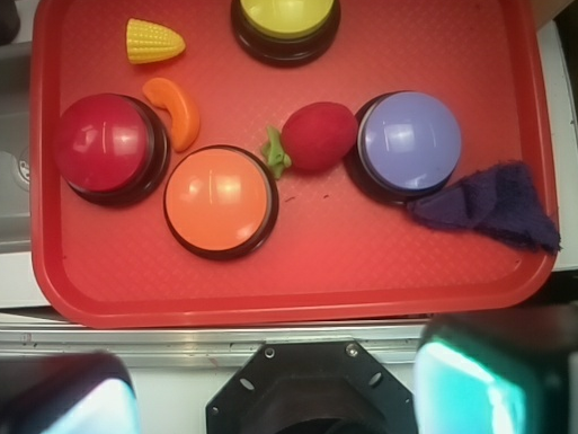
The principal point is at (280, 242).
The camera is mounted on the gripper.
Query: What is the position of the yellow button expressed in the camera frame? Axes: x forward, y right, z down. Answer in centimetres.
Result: (26.3, 0.5, -17.3)
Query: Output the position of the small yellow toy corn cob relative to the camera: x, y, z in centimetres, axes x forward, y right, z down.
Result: (27.7, -9.6, -15.3)
